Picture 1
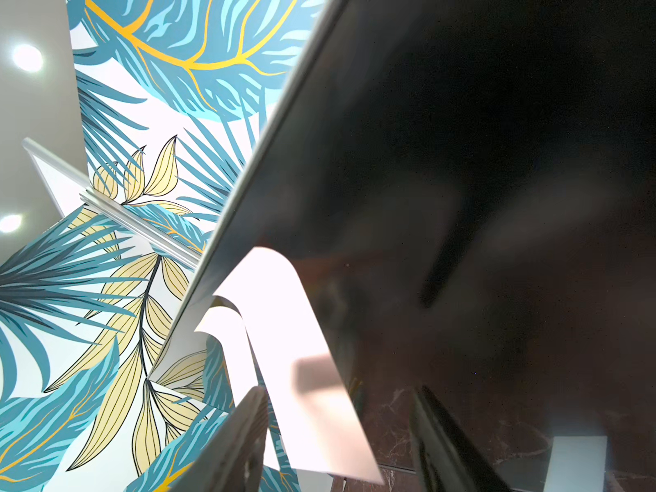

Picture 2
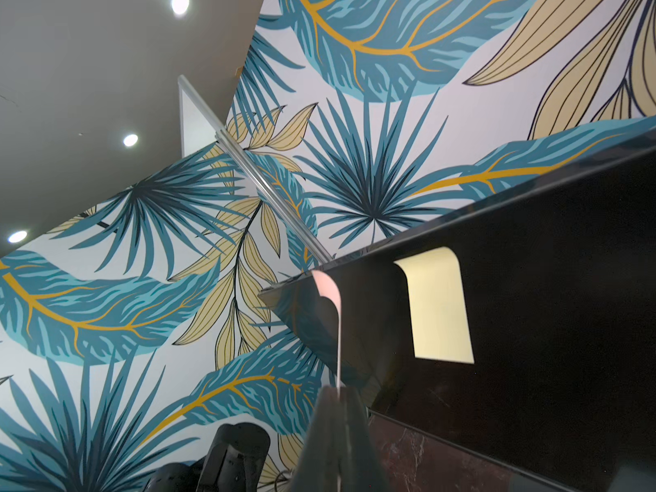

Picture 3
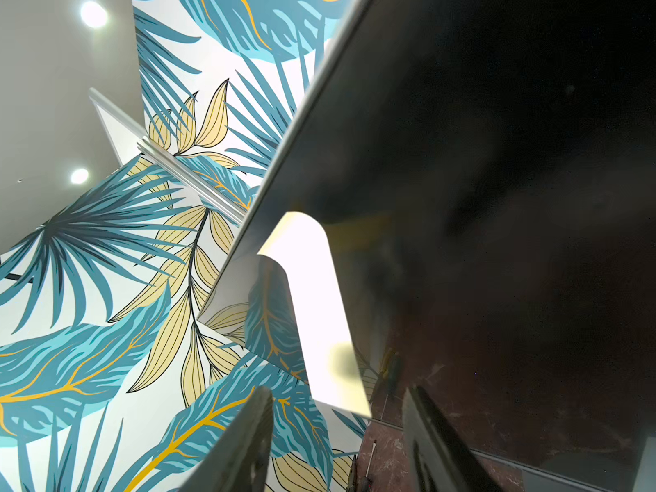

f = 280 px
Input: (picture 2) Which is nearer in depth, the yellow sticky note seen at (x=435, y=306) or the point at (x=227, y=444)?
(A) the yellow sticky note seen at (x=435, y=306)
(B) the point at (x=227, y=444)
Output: (A) the yellow sticky note seen at (x=435, y=306)
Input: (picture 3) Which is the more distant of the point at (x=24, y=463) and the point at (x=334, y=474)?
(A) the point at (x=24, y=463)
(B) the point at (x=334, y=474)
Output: (B) the point at (x=334, y=474)
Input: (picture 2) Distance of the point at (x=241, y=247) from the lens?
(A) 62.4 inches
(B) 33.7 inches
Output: (B) 33.7 inches
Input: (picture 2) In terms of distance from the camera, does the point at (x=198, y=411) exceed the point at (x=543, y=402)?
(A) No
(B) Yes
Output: (B) Yes
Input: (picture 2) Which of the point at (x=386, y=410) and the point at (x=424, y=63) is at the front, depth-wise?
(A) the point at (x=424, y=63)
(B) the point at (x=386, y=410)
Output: (A) the point at (x=424, y=63)
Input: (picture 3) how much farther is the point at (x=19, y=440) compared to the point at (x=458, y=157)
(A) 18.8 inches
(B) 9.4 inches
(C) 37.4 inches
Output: (A) 18.8 inches
